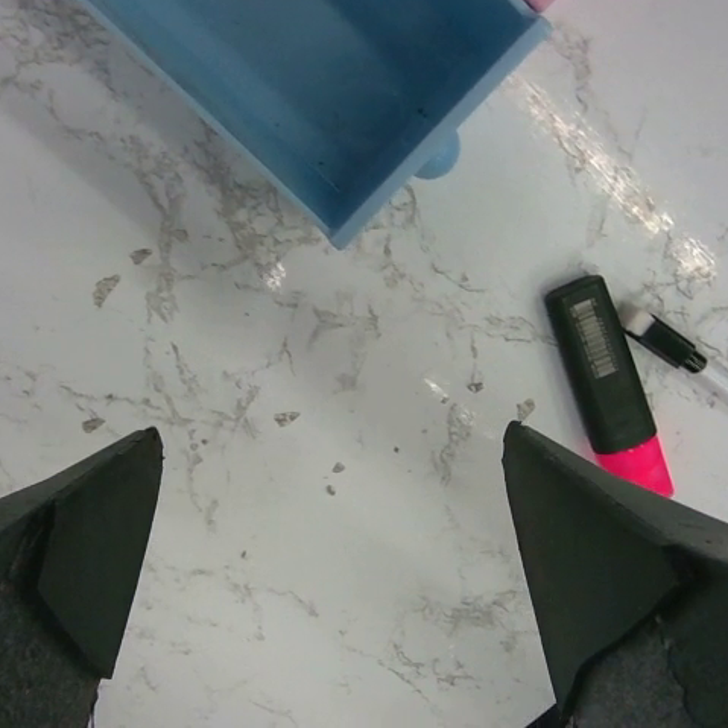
1. Determine whether the blue tray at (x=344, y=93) is within 300 mm of the end-effector fingertips. (Y/N)
Y
2. Relative to where the hand is now, is the pink highlighter at (x=593, y=347) left or right?
right
3. How far forward along the tool axis does the pink highlighter at (x=593, y=347) sit relative to the gripper's fingertips (mm)? A rough figure will do.
76
